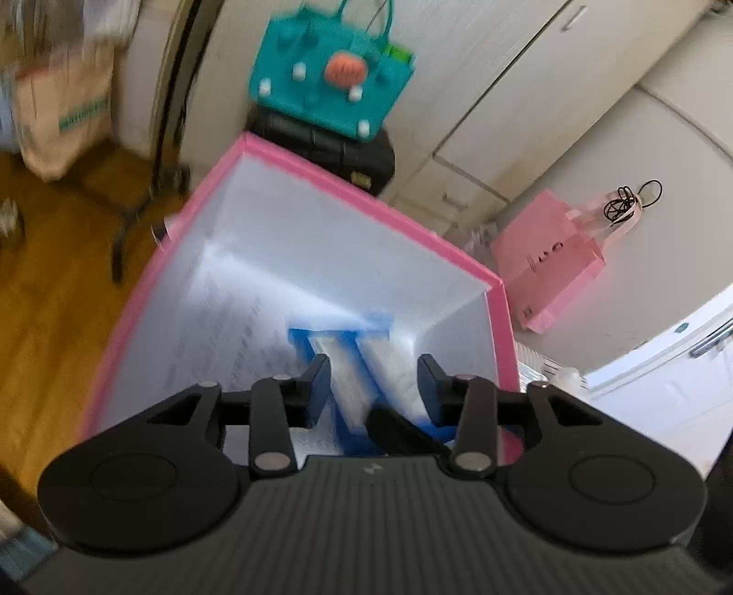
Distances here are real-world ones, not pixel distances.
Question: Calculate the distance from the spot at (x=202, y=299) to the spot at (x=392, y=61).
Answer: 57.3 cm.

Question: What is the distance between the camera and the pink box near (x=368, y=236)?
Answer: 22.0 cm.

